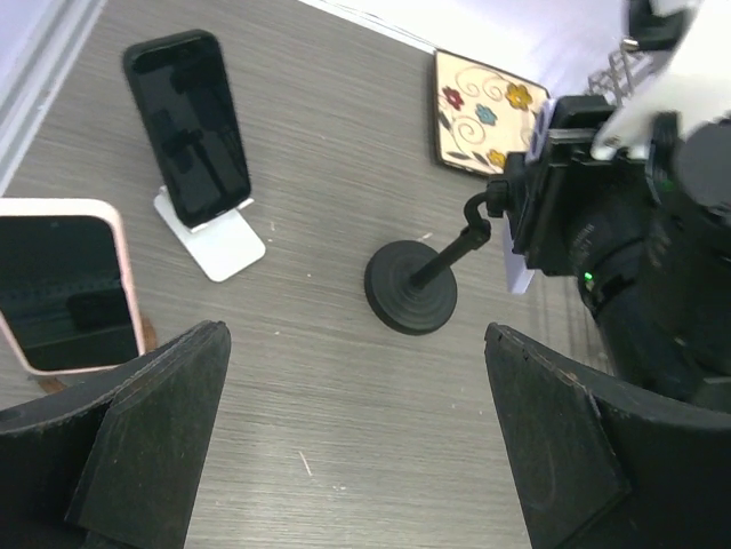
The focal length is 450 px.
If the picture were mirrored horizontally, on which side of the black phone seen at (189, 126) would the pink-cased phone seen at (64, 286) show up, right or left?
right

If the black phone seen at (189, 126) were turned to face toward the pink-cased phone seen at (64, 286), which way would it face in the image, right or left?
left

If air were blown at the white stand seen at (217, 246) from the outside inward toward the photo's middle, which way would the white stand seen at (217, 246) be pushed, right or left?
right

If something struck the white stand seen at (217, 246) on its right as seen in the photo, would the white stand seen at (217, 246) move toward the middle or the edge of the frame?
the edge

